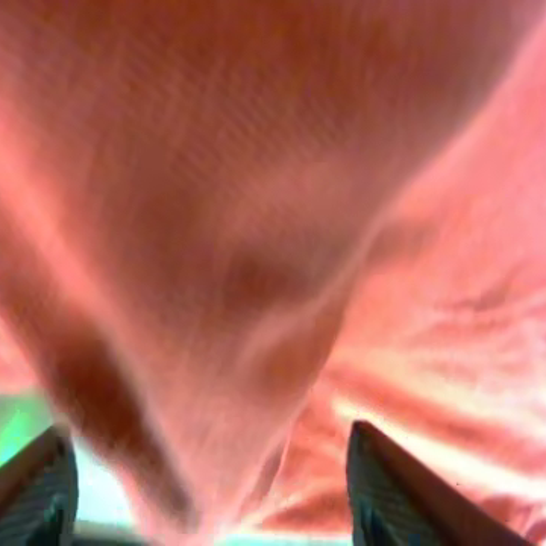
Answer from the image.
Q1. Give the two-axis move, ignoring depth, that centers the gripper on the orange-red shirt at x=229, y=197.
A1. right by 0.1 in, up by 1.9 in

